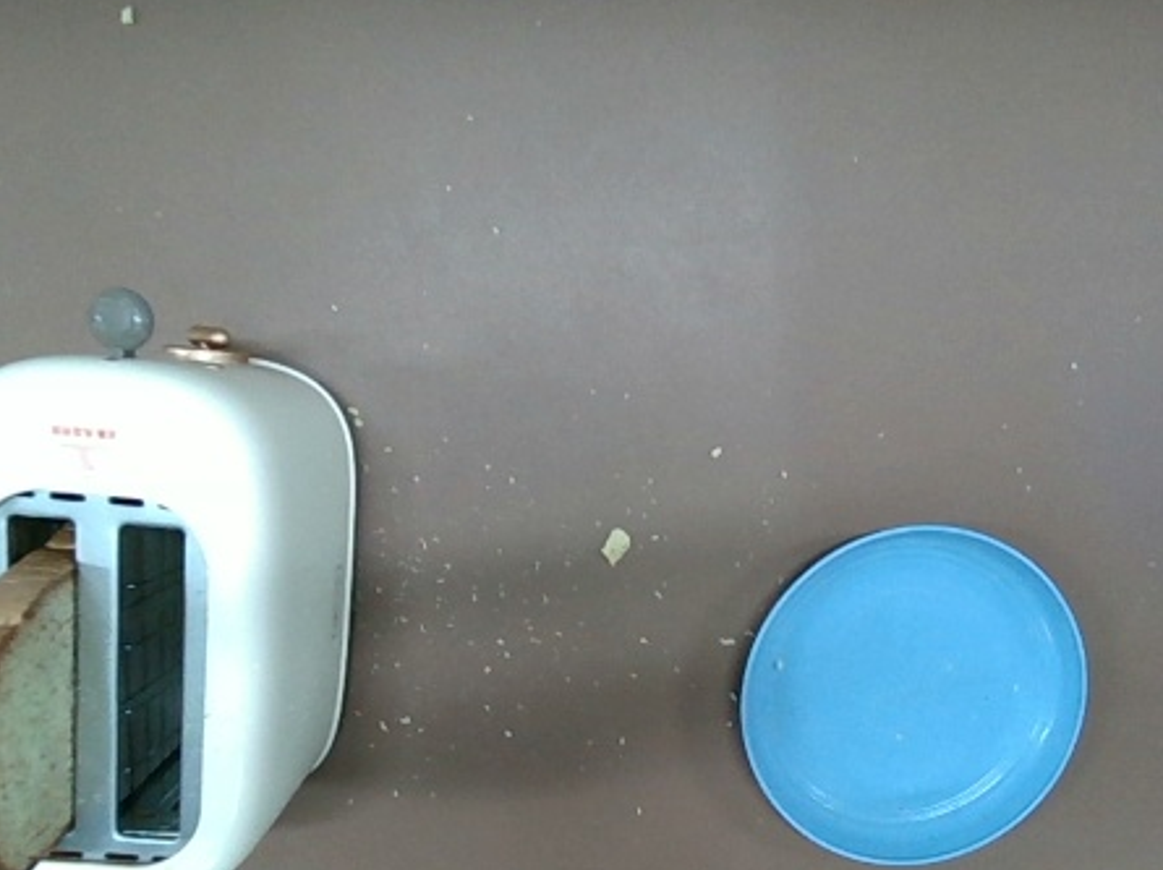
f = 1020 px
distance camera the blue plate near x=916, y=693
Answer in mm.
582 mm
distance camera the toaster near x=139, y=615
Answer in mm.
412 mm
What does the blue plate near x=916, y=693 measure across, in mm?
200 mm
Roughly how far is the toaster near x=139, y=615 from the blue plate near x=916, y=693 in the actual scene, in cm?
40.5 cm
